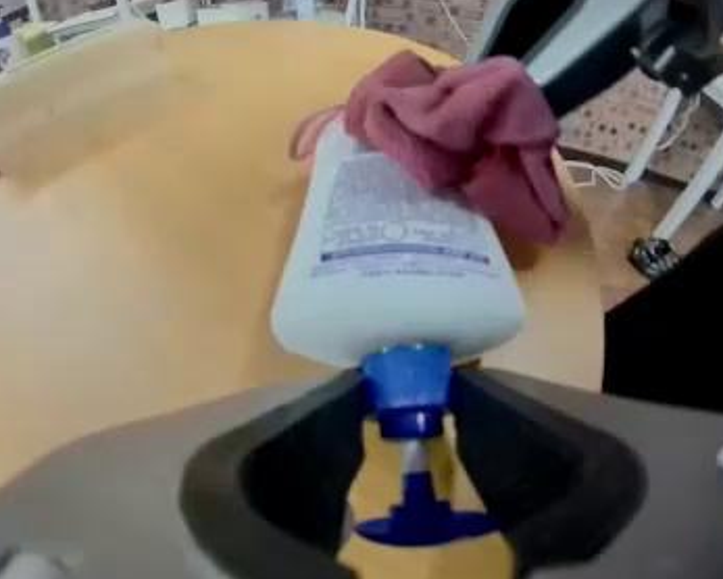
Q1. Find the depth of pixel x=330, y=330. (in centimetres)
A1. ~10.8 centimeters.

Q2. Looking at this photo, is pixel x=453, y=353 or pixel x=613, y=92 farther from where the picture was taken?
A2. Pixel x=613, y=92.

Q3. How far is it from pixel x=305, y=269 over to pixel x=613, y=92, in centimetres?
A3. ~173.3 centimeters.

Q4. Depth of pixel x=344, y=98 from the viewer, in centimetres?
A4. ~27.4 centimeters.

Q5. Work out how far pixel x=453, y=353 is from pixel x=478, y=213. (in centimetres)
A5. ~5.2 centimeters.

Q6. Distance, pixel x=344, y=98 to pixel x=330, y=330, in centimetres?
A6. ~26.1 centimeters.

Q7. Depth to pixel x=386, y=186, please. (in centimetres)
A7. ~11.7 centimeters.

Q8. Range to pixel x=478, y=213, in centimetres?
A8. ~11.0 centimeters.

